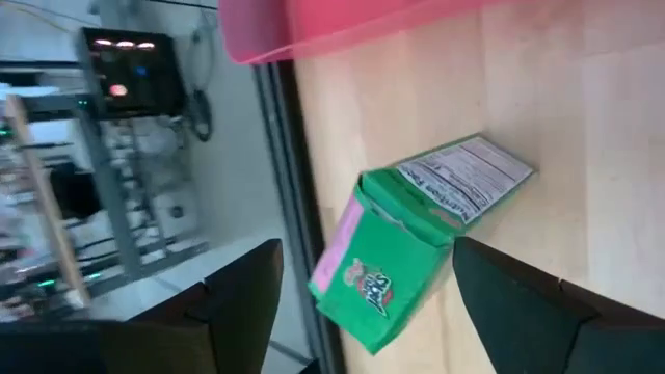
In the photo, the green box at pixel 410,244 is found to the right of the gripper.
